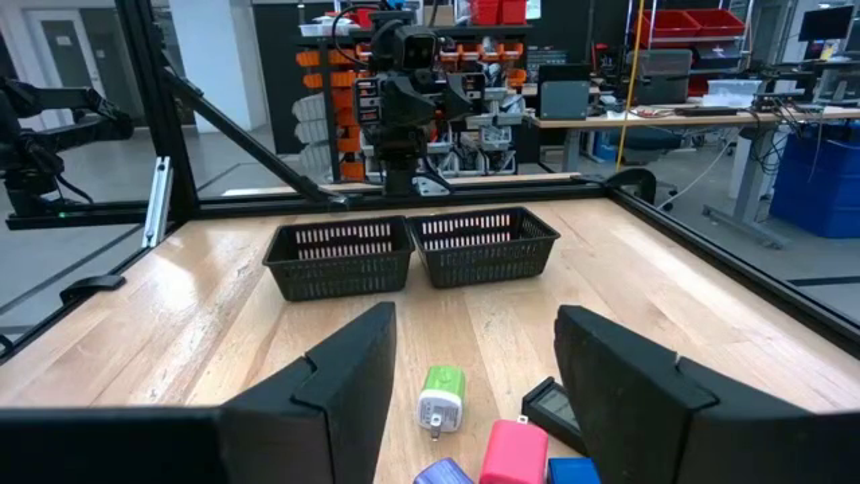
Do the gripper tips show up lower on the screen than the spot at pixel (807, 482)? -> No.
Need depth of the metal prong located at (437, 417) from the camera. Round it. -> 28 cm.
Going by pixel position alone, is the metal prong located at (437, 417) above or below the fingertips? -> Below.
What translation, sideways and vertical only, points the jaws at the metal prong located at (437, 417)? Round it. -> Left 1 cm, down 15 cm.
